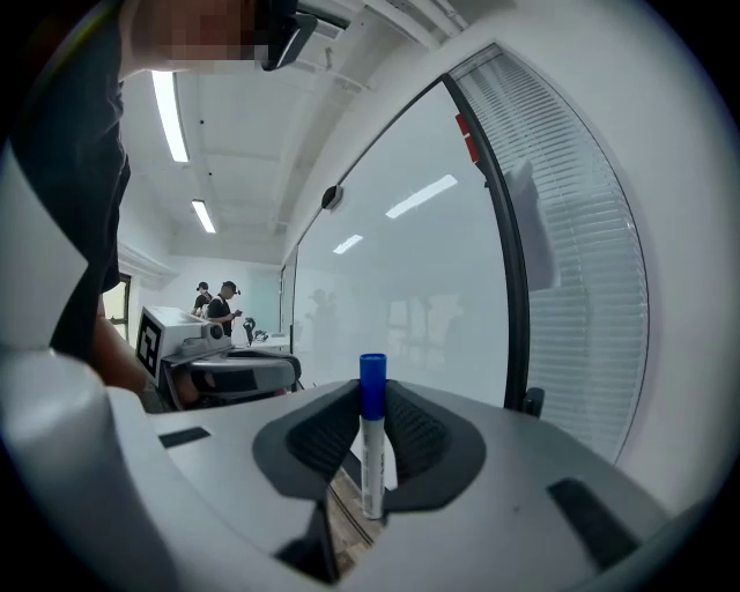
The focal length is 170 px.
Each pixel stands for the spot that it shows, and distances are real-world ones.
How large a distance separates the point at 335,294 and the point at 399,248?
0.296m

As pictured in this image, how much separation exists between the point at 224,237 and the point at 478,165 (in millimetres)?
5244

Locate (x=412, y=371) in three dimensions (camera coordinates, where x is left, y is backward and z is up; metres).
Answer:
(-0.068, -0.276, -0.127)

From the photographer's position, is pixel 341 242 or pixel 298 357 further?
pixel 298 357

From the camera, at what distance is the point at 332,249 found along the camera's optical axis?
597 millimetres

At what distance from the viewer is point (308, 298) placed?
0.820m

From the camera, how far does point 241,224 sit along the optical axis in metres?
3.463

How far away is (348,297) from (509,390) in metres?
0.406

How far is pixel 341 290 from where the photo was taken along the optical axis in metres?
0.515

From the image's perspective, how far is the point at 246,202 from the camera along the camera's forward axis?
2817 mm

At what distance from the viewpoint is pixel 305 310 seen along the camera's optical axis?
842 millimetres

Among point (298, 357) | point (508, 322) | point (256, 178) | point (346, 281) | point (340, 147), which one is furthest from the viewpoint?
point (256, 178)

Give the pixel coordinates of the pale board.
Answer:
[406, 256]

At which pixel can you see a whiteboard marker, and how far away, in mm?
(372, 444), 106 mm

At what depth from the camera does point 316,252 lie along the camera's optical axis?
2.487 feet

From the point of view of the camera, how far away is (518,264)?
5.85 inches

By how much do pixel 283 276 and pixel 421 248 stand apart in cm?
420.2

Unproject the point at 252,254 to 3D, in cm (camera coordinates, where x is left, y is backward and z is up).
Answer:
(301.4, -387.2, 105.0)

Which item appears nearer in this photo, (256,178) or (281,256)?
(256,178)
